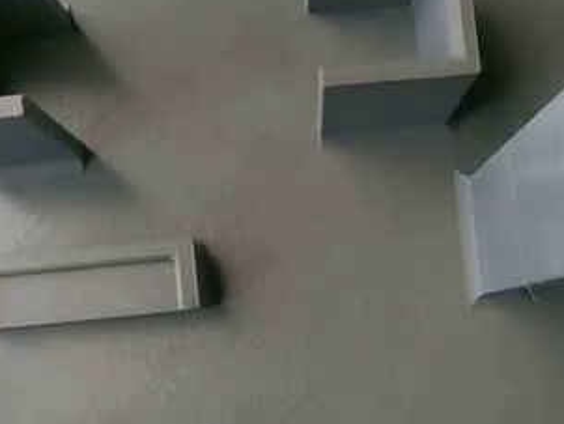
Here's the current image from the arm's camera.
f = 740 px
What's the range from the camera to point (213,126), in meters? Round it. 0.19 meters.
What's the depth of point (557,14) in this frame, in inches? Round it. 8 inches.
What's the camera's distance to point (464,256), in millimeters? 186 millimeters.
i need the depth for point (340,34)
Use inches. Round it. 8 inches.
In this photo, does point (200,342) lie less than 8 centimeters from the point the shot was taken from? No.
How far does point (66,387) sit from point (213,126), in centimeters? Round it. 8 centimeters.
